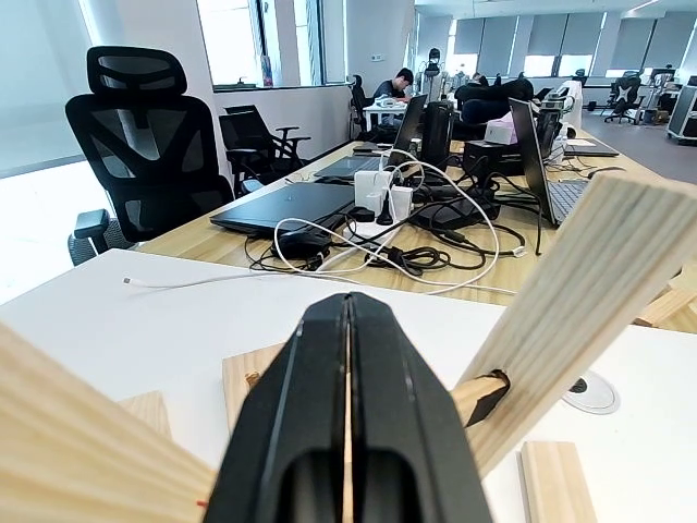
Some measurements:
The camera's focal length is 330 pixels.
> Report the depth value at point (97, 43). [millimeters]
1254 mm
> Camera-to-point (119, 371) range? [millimeters]
354 mm
> how far apart point (125, 118) and point (343, 250)
[millimeters]
1164 mm
> What's the z-distance of point (125, 118) from the camera? [millimeters]
1228 mm
